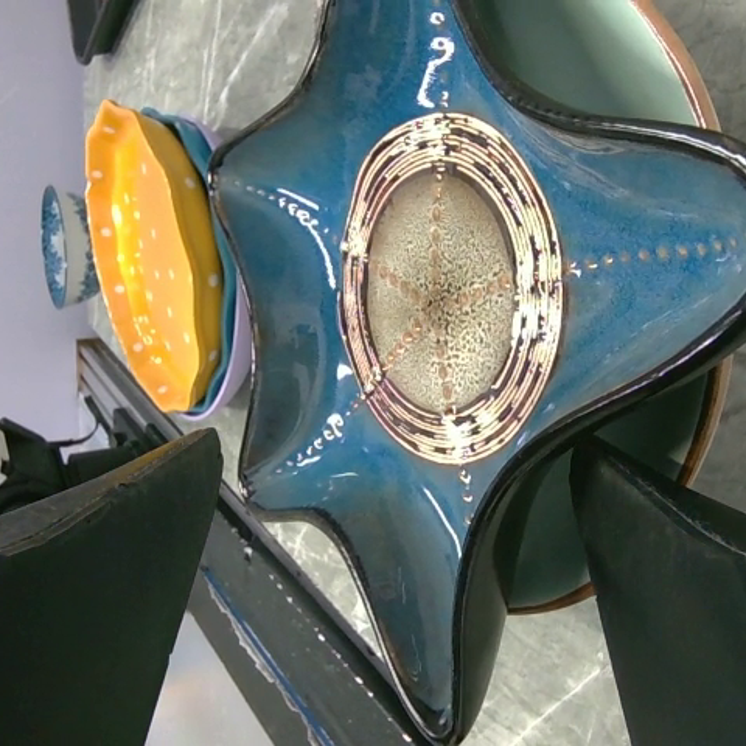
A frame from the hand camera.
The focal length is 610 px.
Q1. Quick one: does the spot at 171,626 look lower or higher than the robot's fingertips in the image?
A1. The spot at 171,626 is lower in the image.

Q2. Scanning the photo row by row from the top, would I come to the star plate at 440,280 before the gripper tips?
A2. Yes.

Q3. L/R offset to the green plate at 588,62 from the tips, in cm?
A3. I'd say 4 cm right.

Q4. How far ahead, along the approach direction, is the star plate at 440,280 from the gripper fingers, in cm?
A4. 6 cm forward.

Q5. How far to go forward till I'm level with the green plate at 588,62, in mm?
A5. 56 mm in the pointing direction.

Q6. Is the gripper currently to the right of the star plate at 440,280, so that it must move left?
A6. no

